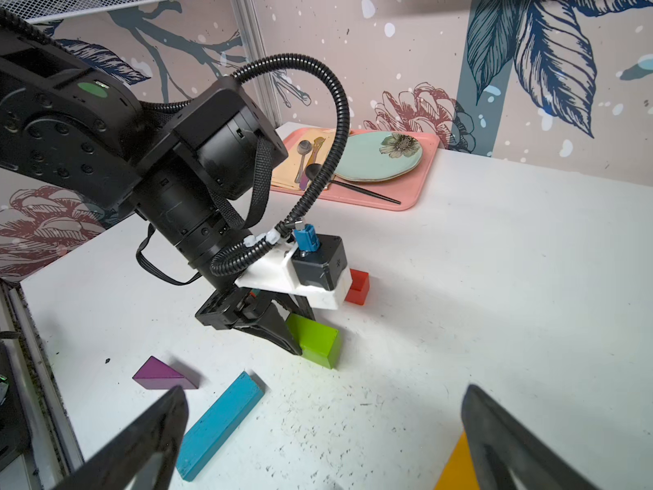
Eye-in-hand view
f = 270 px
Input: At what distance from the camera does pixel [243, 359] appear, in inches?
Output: 13 inches.
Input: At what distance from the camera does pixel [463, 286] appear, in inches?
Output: 14 inches.
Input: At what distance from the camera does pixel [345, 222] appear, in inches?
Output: 18 inches.
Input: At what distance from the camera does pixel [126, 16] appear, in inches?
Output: 21 inches.
